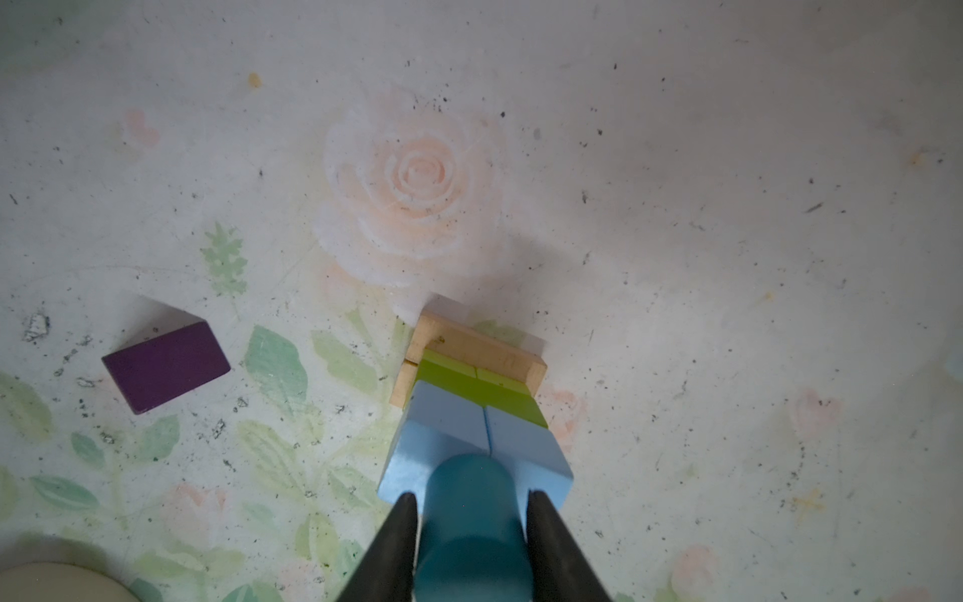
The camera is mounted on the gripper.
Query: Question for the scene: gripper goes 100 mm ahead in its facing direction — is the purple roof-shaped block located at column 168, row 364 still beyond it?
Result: no
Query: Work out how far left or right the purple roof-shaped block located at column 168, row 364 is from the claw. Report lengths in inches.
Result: left by 5.9 in
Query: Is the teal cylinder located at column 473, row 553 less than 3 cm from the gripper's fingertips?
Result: yes
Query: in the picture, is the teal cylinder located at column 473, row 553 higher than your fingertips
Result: no
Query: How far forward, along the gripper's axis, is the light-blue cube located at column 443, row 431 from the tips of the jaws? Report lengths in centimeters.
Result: 1.9 cm
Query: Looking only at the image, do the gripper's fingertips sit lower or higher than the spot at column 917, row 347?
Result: lower
